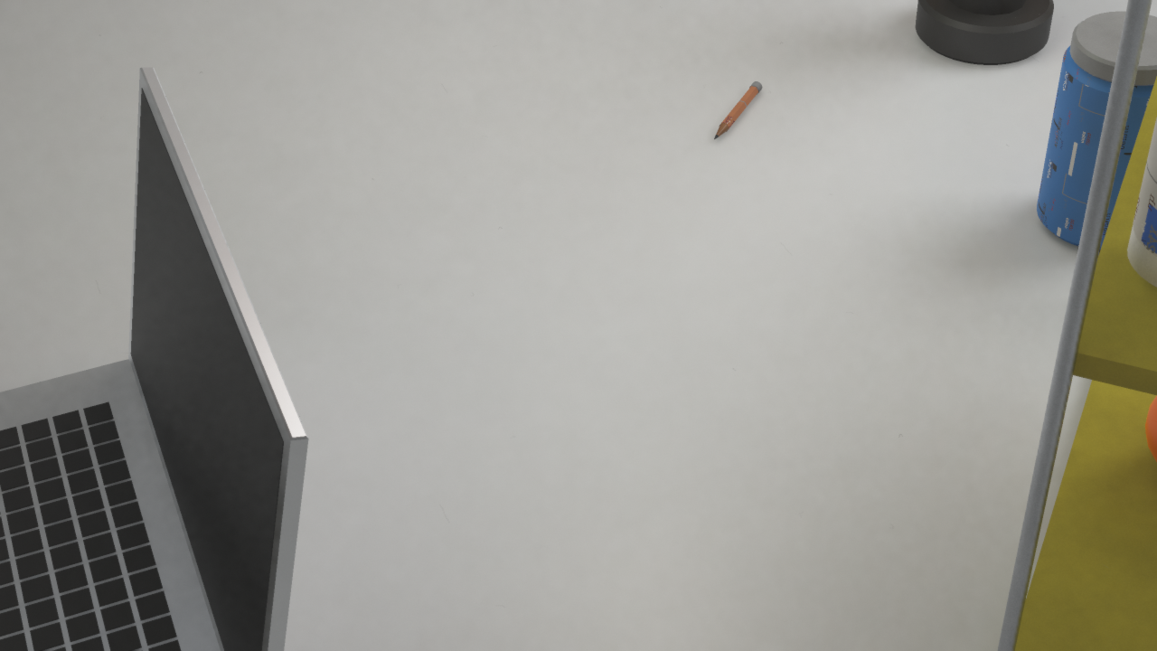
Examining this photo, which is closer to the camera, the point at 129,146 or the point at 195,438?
the point at 195,438

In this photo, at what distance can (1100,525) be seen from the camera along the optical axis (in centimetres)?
97.1

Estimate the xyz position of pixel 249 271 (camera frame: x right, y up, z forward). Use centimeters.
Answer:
(-23.0, 3.8, 119.5)

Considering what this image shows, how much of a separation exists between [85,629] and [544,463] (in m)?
0.282

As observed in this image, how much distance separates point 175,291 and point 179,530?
0.143m

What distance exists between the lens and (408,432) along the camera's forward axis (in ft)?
3.489

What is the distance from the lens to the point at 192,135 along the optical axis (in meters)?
1.333

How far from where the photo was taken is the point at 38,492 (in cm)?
101.1

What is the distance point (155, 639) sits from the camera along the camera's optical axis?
92.2cm

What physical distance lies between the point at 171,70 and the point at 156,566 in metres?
0.571

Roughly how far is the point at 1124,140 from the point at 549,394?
0.414 meters

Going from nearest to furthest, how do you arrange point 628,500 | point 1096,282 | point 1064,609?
point 1096,282, point 1064,609, point 628,500

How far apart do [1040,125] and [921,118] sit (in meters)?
0.090

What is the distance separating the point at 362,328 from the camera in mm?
1144

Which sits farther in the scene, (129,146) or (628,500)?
(129,146)

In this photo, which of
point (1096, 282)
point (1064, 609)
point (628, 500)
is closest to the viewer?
point (1096, 282)

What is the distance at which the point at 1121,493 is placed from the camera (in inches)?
39.02

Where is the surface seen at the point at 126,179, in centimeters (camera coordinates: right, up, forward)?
(-34.0, 11.0, 128.8)

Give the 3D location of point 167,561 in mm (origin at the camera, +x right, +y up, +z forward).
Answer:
(-232, -133, 967)

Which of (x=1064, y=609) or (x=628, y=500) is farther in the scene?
(x=628, y=500)

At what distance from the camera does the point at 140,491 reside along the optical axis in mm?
1011

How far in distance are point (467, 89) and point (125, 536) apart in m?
0.530

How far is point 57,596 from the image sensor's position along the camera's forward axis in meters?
0.949
